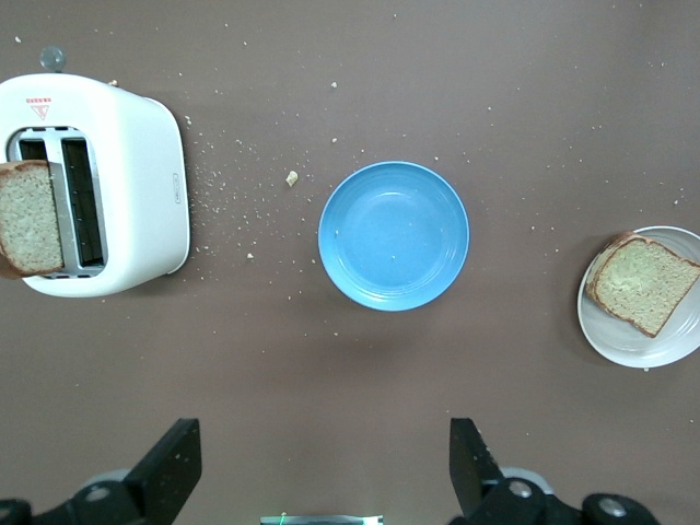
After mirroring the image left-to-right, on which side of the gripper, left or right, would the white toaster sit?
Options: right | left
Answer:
right
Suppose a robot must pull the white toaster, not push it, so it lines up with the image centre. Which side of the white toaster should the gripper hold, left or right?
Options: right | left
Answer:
right
